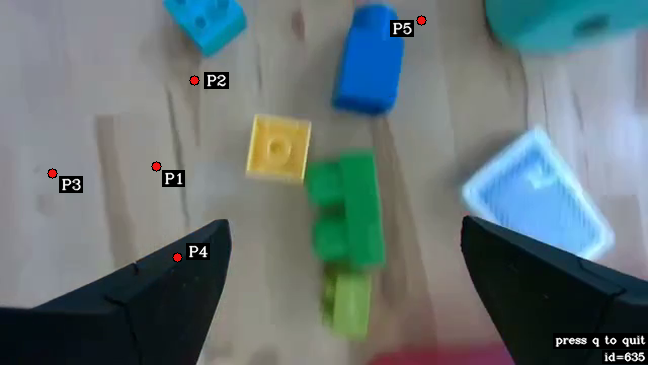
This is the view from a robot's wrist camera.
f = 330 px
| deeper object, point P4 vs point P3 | point P3 |
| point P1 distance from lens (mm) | 196 |
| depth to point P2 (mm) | 199 |
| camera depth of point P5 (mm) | 215 |
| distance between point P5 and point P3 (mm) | 245 |
